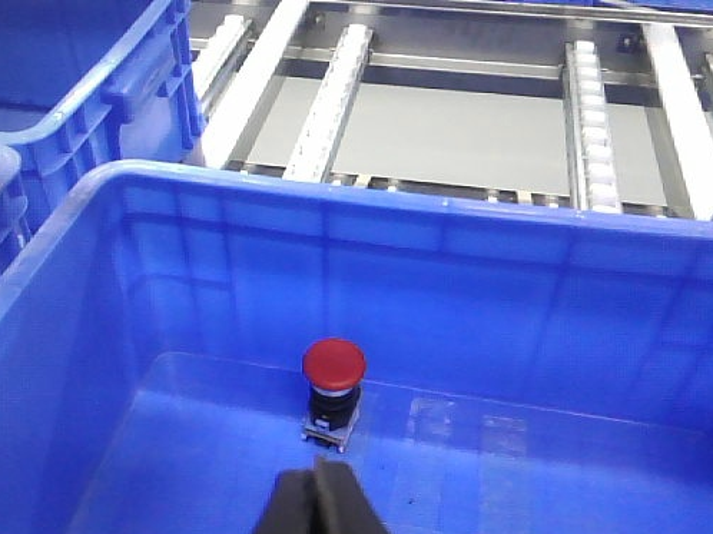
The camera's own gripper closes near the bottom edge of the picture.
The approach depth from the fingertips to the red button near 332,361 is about 295 mm.
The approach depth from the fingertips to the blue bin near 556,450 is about 314 mm.
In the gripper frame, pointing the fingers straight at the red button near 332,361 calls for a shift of 13 mm right and 99 mm down.
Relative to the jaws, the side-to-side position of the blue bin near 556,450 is 163 mm right.
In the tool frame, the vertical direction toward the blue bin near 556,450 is down.
